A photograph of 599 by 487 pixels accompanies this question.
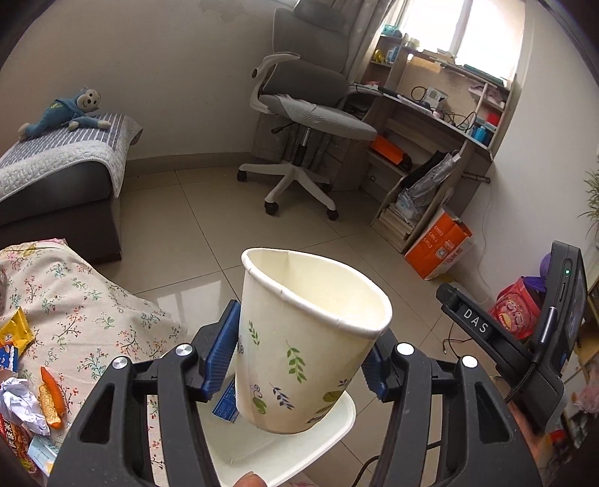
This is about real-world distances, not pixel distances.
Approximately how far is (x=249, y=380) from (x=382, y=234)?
1.220 metres

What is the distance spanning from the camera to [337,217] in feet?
3.735

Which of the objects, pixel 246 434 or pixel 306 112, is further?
pixel 306 112

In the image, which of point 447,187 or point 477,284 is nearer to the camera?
point 447,187

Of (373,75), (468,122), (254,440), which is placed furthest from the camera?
(373,75)

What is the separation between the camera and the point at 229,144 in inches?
47.23

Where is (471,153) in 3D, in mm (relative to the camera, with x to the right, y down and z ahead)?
(884, -473, 832)

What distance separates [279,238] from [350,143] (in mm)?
751

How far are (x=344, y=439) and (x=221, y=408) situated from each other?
0.323 meters

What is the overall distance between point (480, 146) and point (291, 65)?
2.965ft

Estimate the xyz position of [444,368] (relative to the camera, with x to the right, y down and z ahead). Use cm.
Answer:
(6.0, 4.8, 6.9)

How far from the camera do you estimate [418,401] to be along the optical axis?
5.1 cm

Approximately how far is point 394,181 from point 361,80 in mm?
774

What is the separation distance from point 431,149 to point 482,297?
2.961 ft

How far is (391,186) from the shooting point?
1.444 m

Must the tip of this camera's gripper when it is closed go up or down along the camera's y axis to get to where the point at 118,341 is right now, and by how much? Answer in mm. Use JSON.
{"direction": "down", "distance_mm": 93}

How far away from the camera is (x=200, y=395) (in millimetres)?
61

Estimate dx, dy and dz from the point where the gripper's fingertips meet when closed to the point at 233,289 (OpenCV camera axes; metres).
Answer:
(-0.185, 0.090, 0.545)

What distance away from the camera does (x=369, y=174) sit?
1555 millimetres

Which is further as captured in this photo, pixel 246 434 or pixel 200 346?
pixel 246 434

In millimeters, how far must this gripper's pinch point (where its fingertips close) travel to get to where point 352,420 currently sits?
243

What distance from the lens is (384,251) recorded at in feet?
3.594

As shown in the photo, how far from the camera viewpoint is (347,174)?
1401 millimetres

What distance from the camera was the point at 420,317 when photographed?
2.670 ft

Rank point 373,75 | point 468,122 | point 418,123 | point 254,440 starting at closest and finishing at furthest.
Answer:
point 254,440
point 468,122
point 418,123
point 373,75

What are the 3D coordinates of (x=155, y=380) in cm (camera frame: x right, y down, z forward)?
(-5.0, 4.7, 6.1)

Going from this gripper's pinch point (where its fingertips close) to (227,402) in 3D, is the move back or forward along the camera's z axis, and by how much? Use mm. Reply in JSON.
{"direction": "forward", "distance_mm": 252}
